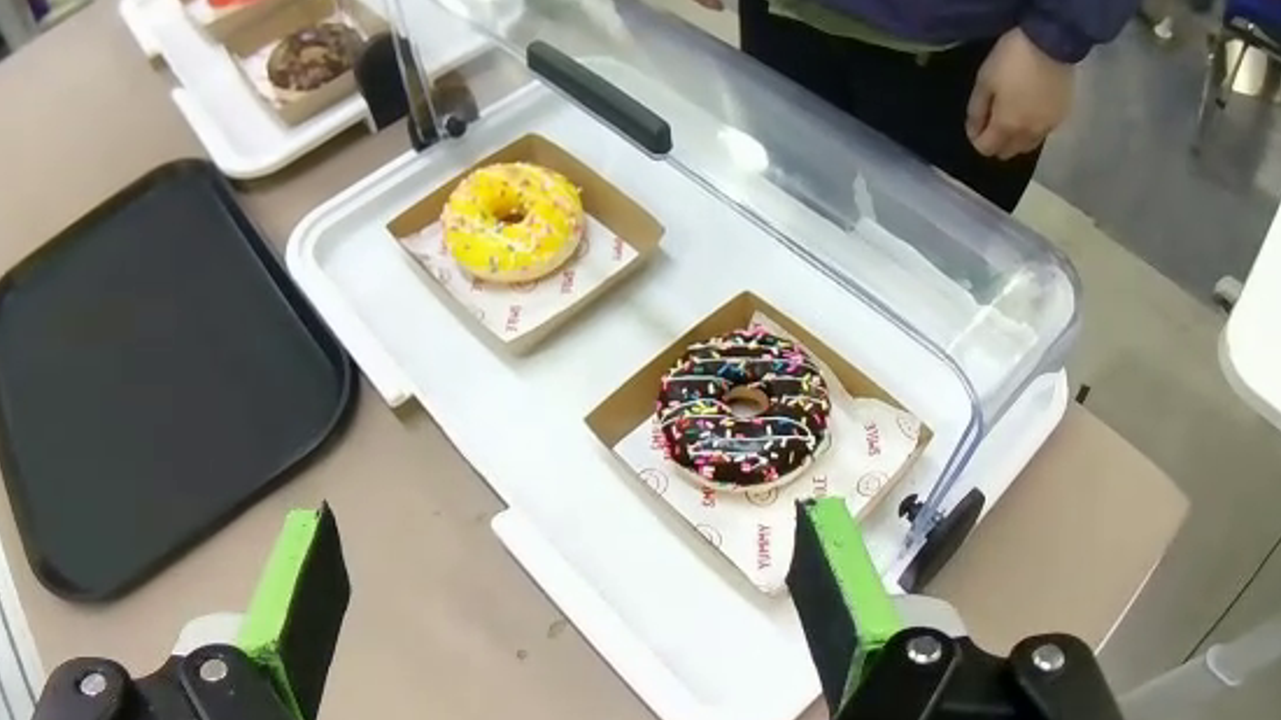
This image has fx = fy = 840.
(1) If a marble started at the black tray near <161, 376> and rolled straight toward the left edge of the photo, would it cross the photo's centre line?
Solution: no
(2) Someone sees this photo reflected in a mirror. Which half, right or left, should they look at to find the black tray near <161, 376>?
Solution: right
